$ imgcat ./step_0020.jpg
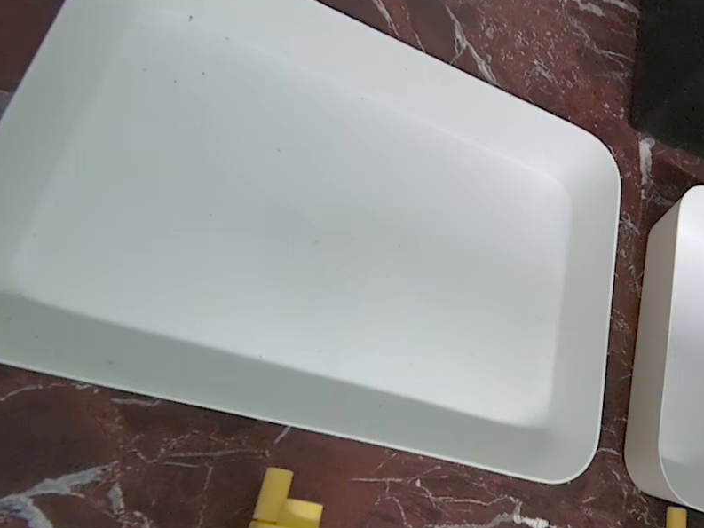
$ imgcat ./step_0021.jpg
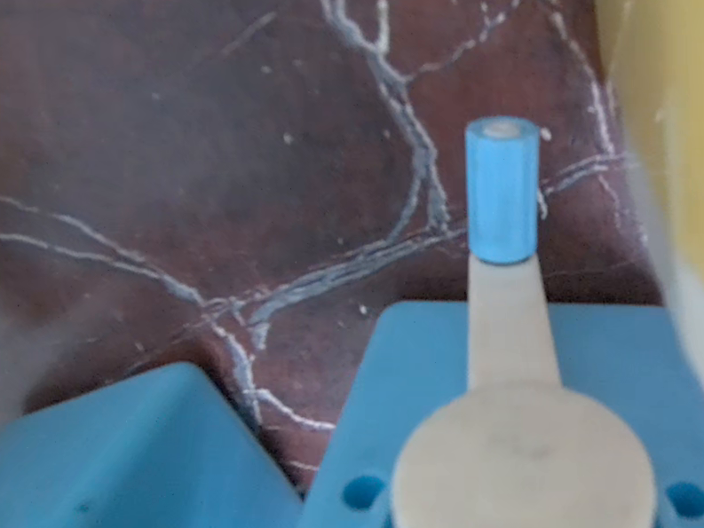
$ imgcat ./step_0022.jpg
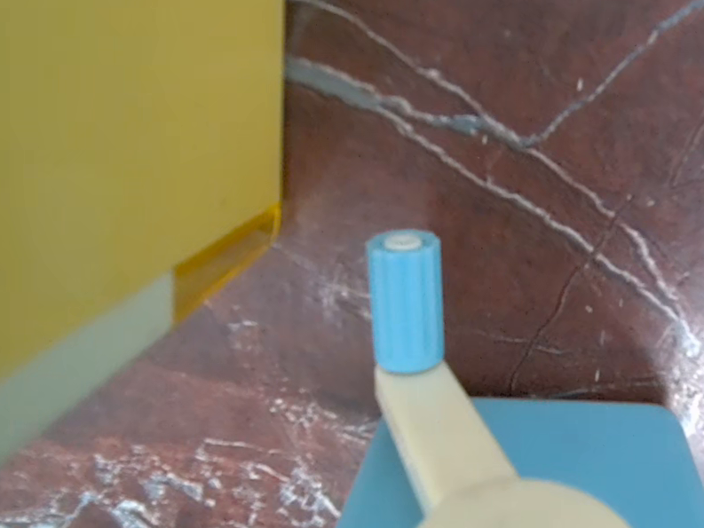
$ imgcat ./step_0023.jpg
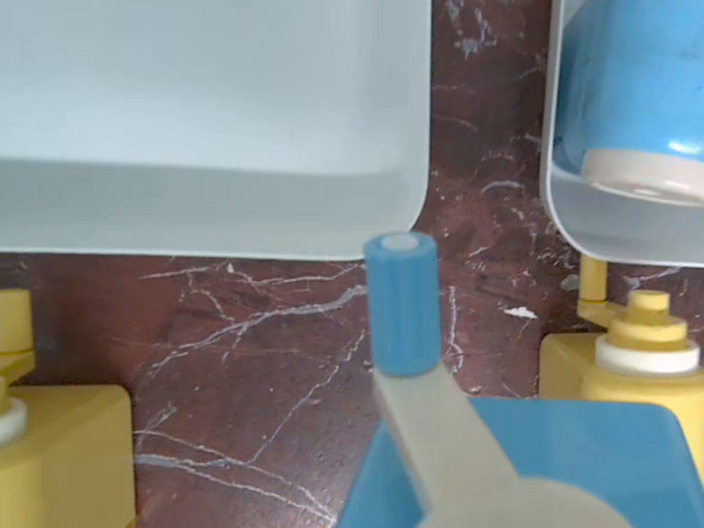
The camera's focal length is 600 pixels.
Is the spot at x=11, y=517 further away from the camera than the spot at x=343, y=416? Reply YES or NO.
NO

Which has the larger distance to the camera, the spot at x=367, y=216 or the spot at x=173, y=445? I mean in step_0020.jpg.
the spot at x=367, y=216

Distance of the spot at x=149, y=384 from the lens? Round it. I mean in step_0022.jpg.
14 cm

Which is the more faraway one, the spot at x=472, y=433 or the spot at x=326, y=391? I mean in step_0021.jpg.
the spot at x=326, y=391

